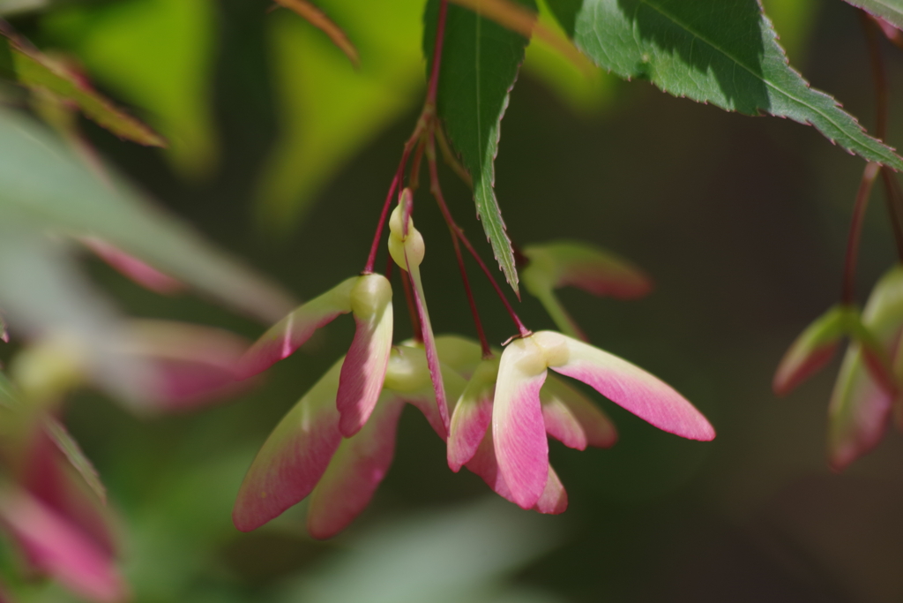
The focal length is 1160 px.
Let me know the depth of the pink winged seed at (627,385). [millimetres]

86 millimetres

I want to know how far the red stem at (464,238) is from the camera. [millimetres]

91 millimetres

does pixel (650,32) sit closer to the lens than pixel (63,306) does
Reply YES or NO.

NO

what is distance of the unripe seed pod at (405,241) to the camera
[millimetres]

85 millimetres

How far is pixel (361,353) from me, looking through this camera? [millimetres]

83 millimetres

Let me know the depth of pixel (35,511). [millimetres]

69 millimetres

I want to know how far the pink winged seed at (627,385) is from pixel (361,353). [millimetres]

20 millimetres

